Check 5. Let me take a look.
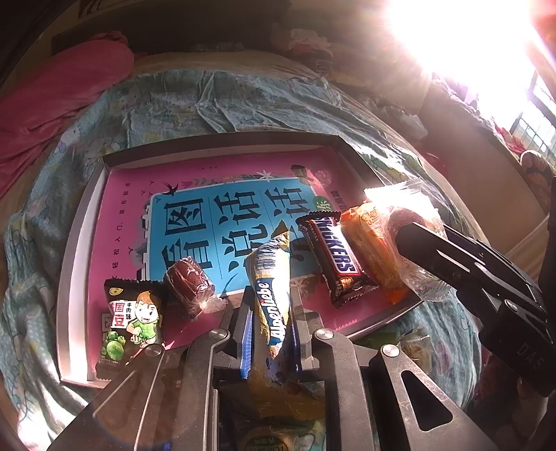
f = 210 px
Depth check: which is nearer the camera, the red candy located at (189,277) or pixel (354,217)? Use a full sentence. Comparing how far the red candy located at (189,277) and pixel (354,217) are from the camera, the nearer is the red candy located at (189,277).
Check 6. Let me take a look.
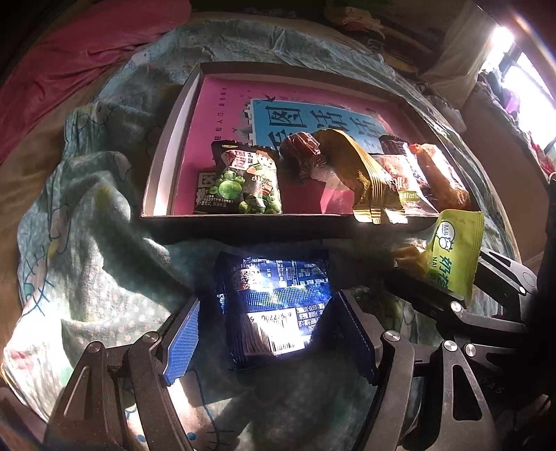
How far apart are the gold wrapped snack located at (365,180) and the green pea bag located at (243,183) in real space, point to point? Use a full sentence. Going straight from the gold wrapped snack located at (365,180) to the green pea bag located at (243,183) covers 70 mm.
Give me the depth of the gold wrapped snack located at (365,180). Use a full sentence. The distance from the camera to the gold wrapped snack located at (365,180) is 110 mm.
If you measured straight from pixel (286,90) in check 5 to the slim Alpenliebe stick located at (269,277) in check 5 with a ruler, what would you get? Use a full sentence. A straight line from pixel (286,90) in check 5 to the slim Alpenliebe stick located at (269,277) in check 5 would be 521 mm long.
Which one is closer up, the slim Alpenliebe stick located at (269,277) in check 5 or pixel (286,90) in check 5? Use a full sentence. Between the slim Alpenliebe stick located at (269,277) in check 5 and pixel (286,90) in check 5, the one more in the foreground is the slim Alpenliebe stick located at (269,277) in check 5.
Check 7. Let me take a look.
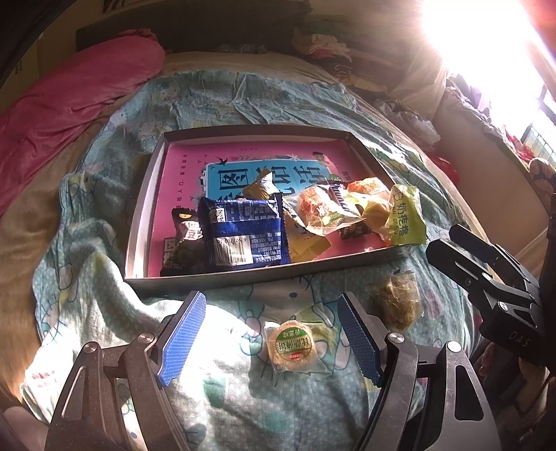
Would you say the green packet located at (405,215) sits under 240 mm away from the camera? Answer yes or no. Yes.
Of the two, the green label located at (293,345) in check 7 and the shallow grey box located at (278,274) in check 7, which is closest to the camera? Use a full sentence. For the green label located at (293,345) in check 7 versus the shallow grey box located at (278,274) in check 7, closer to the camera is the green label.
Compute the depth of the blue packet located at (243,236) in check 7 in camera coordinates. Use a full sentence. The blue packet located at (243,236) in check 7 lies at roughly 158 mm from the camera.
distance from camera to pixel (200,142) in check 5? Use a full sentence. Relative to the camera, pixel (200,142) in check 5 sits at a depth of 216 mm.
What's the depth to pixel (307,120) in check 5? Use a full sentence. The distance from the camera to pixel (307,120) in check 5 is 361 mm.
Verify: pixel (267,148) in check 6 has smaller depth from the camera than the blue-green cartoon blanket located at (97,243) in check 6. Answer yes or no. No.
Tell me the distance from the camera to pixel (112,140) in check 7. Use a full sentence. Pixel (112,140) in check 7 has a depth from the camera of 288 mm.
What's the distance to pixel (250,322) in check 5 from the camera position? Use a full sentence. The picture puts pixel (250,322) in check 5 at a depth of 92 mm.
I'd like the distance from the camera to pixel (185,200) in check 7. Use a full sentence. Pixel (185,200) in check 7 has a depth from the camera of 223 mm.
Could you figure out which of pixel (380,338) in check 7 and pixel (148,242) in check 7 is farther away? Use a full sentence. Of pixel (380,338) in check 7 and pixel (148,242) in check 7, the camera is farther from pixel (148,242) in check 7.
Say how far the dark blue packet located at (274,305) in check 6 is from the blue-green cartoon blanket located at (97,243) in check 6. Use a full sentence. The blue-green cartoon blanket located at (97,243) in check 6 lies at a distance from the dark blue packet located at (274,305) in check 6 of about 106 mm.
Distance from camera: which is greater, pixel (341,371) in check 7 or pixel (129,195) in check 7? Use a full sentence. Comparing pixel (129,195) in check 7 and pixel (341,371) in check 7, the more distant object is pixel (129,195) in check 7.
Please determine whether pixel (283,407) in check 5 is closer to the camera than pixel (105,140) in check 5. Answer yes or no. Yes.
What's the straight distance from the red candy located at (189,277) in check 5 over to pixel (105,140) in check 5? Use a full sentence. As the crow flies, the red candy located at (189,277) in check 5 to pixel (105,140) in check 5 is 297 mm.
